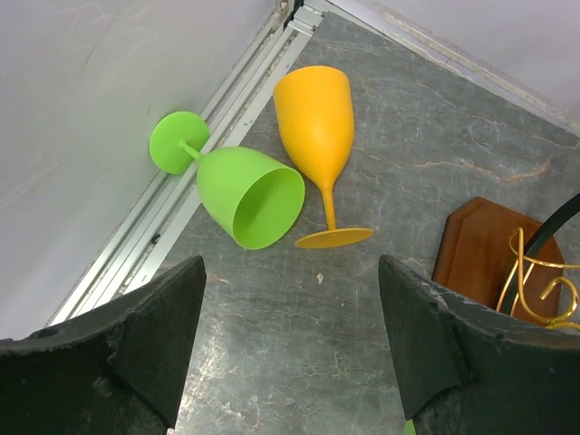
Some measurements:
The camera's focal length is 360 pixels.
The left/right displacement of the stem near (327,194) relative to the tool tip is 3.5 cm right.
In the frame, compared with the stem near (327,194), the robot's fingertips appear lower.
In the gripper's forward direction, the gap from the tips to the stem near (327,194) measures 15.9 cm.
